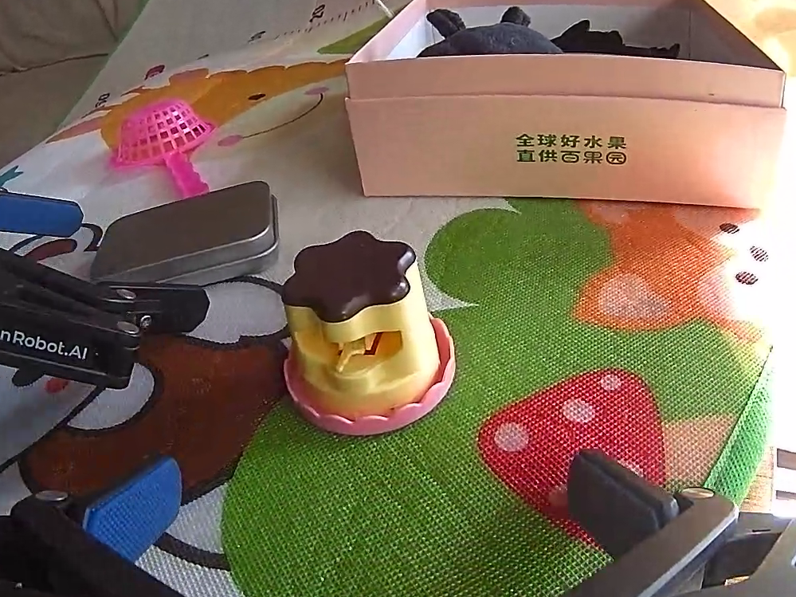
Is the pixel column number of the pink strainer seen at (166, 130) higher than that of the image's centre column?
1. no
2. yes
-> 1. no
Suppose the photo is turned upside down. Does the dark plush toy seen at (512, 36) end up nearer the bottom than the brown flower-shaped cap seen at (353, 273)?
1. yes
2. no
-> 1. yes
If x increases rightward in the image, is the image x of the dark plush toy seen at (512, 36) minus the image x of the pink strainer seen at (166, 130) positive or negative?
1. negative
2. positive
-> 2. positive
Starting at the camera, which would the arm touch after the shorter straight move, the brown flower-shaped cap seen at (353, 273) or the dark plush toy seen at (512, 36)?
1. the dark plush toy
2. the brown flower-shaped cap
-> 2. the brown flower-shaped cap
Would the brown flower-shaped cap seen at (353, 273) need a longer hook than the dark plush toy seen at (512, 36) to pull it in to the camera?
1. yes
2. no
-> 2. no
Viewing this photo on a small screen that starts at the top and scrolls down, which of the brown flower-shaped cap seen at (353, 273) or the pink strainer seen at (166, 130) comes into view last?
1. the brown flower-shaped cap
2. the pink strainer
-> 1. the brown flower-shaped cap
